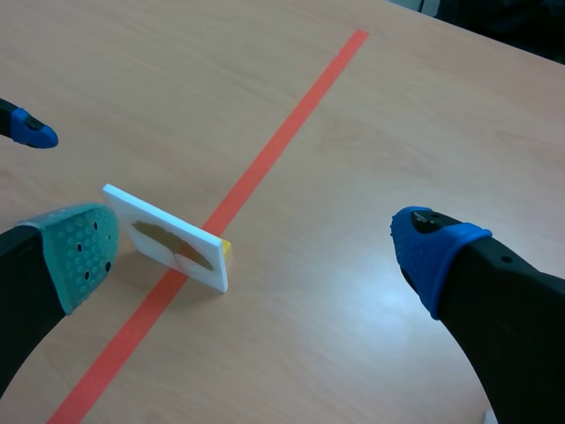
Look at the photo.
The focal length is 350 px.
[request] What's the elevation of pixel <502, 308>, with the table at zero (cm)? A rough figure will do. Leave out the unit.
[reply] 24
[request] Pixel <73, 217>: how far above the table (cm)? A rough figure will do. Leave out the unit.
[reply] 22
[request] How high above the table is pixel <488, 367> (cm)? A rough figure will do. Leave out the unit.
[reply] 23
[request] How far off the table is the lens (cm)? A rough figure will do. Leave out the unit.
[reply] 31
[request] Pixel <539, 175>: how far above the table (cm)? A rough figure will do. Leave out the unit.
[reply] 0
